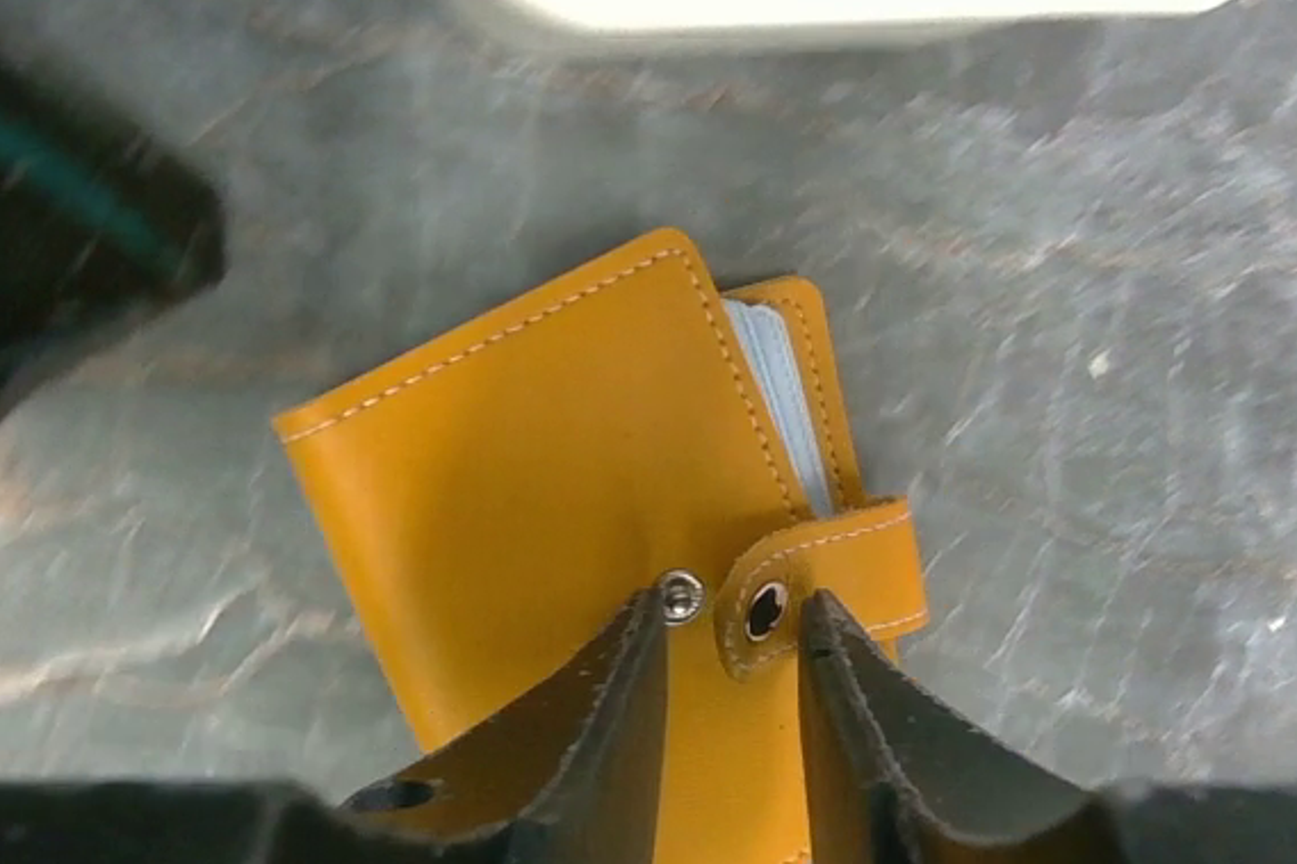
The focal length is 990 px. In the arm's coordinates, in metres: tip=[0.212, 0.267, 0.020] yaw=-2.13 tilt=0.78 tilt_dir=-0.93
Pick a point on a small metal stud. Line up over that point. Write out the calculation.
Small metal stud: at (680, 584)
Spot straight below the gripper: (727, 609)
Gap right in the picture ~ -0.007 m
Gap up in the picture ~ 0.004 m
Picture right, in the arm's axes = (cos(yaw), sin(yaw)) = (cos(-2.13), sin(-2.13)) = (-0.531, -0.848)
Picture up, in the arm's axes = (-sin(yaw), cos(yaw)) = (0.848, -0.531)
Move = gap right * picture right + gap up * picture up = -0.007 * (-0.531, -0.848) + 0.004 * (0.848, -0.531) = (0.007, 0.004) m
New position = tip + move = (0.212, 0.267) + (0.007, 0.004) = (0.219, 0.271) m
Length of the move = sqrt(0.007**2 + 0.004**2) = 0.008 m
Lined up before the move (within 0.02 m)? 0.008 < 0.02, so yes
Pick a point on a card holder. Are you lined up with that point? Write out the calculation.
Card holder: at (591, 447)
Spot straight below the gripper: (727, 609)
Gap right in the picture ~ -0.020 m
Gap up in the picture ~ 0.026 m
Picture right, in the arm's axes = (cos(yaw), sin(yaw)) = (cos(-2.13), sin(-2.13)) = (-0.531, -0.848)
Picture up, in the arm's axes = (-sin(yaw), cos(yaw)) = (0.848, -0.531)
Move = gap right * picture right + gap up * picture up = -0.020 * (-0.531, -0.848) + 0.026 * (0.848, -0.531) = (0.033, 0.003) m
New position = tip + move = (0.212, 0.267) + (0.033, 0.003) = (0.245, 0.270) m
Length of the move = sqrt(0.033**2 + 0.003**2) = 0.033 m
Lined up (within 0.02 m)? 0.033 >= 0.02, so no
